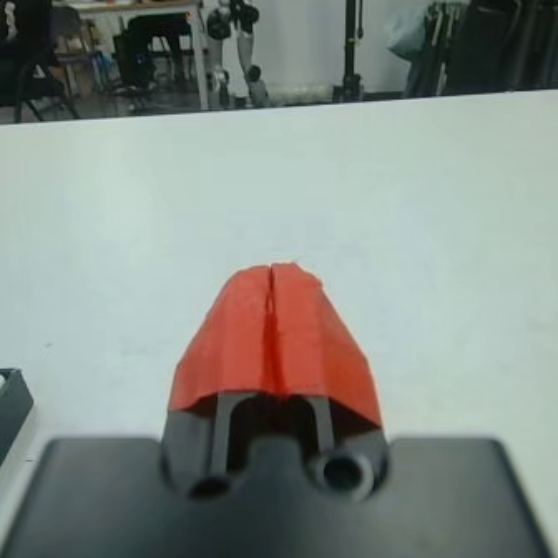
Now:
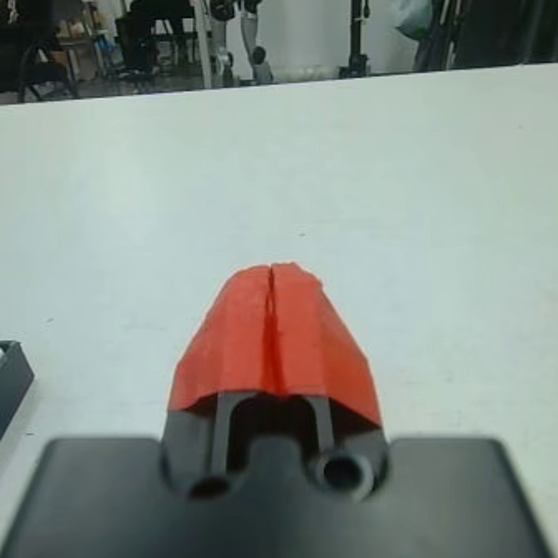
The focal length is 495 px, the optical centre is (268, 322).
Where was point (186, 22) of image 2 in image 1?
[183, 39]
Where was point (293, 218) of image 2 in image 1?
[287, 244]
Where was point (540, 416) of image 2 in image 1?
[525, 444]
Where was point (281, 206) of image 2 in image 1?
[276, 232]
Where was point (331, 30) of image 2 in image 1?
[325, 50]
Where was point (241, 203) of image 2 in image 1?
[237, 228]
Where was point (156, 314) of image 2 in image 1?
[154, 340]
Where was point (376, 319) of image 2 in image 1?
[368, 347]
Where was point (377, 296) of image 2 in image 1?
[369, 323]
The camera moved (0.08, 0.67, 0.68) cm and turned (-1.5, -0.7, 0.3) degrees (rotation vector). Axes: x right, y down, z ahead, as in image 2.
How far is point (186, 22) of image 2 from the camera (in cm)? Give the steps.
In image 1: (183, 39)
Lens distortion: small
Corrected for the turn = (183, 39) rotated by (1.5, 0.7, -0.3) degrees = (186, 23)
Parallax in y = 23 - 22 = 1 px, too small to triangulate
Estimated depth ≈ 316.5 cm
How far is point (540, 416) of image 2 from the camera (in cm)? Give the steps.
In image 1: (525, 444)
Lens distortion: small
Corrected for the turn = (525, 444) rotated by (1.5, 0.7, -0.3) degrees = (532, 430)
Parallax in y = 430 - 416 = 14 px
Pixels from centre = 430 - 322 = 108 px
Depth = (focal length × move down - pixels from centre × move ahead) / parallax = (495 × 0.67 - 108 × 0.68) / 14 = (331.65 - 73.44) / 14 = 258.21 / 14 = 18.4 cm
